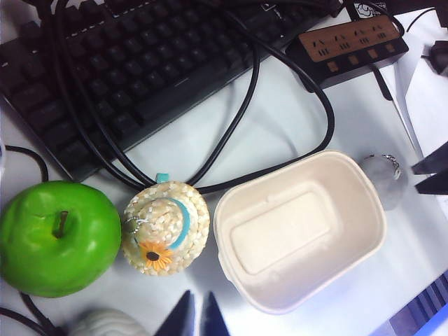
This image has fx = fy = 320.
Query: Moving sideways at a steady speed, the power strip would exit the picture slowest by heading which way, left or right? Return JSON.
Result: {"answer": "left"}
Query: To grab the power strip, should the gripper move toward the right or left side of the image? Return JSON.
Result: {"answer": "right"}
